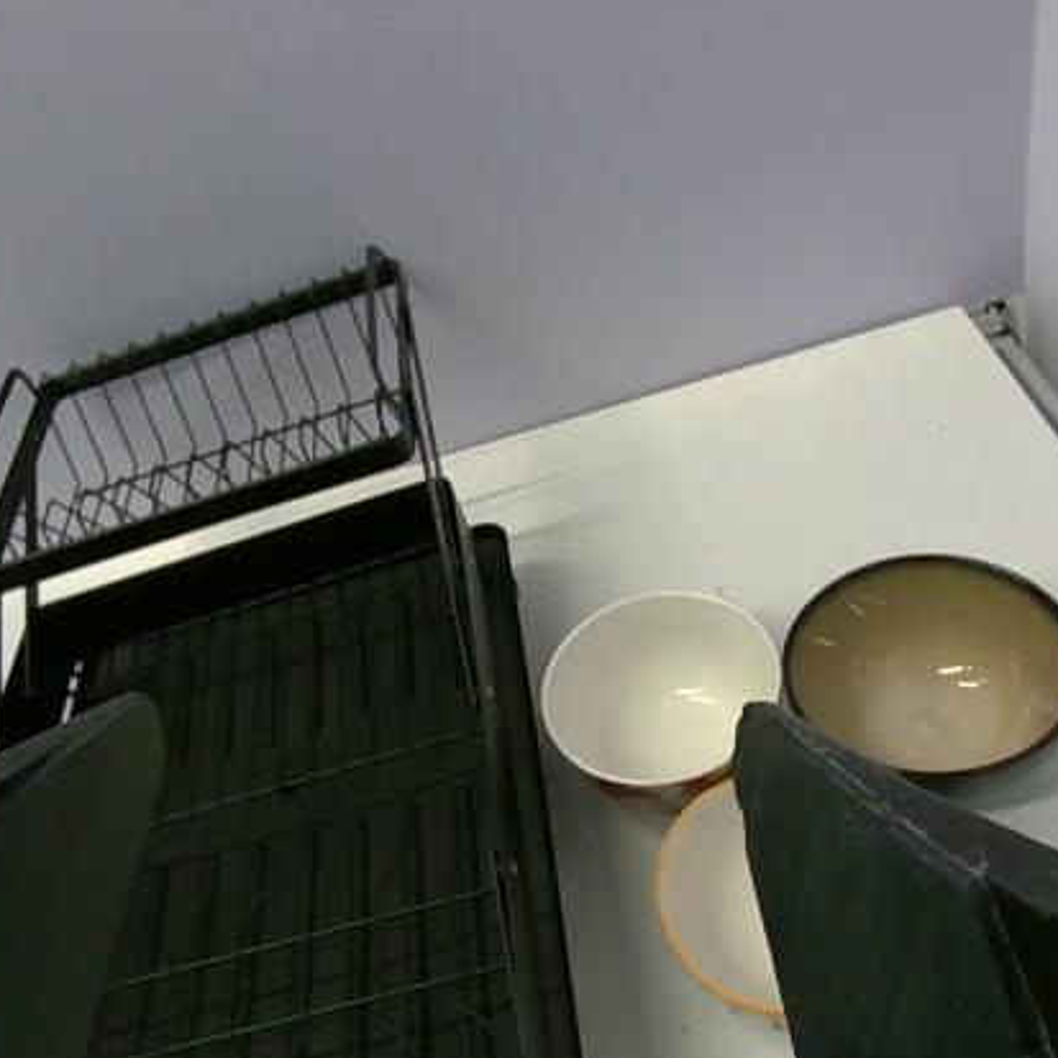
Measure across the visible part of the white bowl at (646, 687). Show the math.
Actual size ≈ 11.1 cm
Opposite edges: (594, 779), (718, 600)
Size in pixels = √((718 − 594)² + (779 − 600)²) = 218 px
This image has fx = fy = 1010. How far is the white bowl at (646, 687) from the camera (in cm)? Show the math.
Distance = focal length × actual size ÷ size in pixels = 1010 × 11.1 ÷ 218 = 51.4 cm
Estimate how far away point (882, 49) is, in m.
0.576
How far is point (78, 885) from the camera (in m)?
0.121
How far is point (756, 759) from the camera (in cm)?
13.9
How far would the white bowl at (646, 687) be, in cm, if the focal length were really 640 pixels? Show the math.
Distance = focal length × actual size ÷ size in pixels = 640 × 11.1 ÷ 218 = 32.6 cm
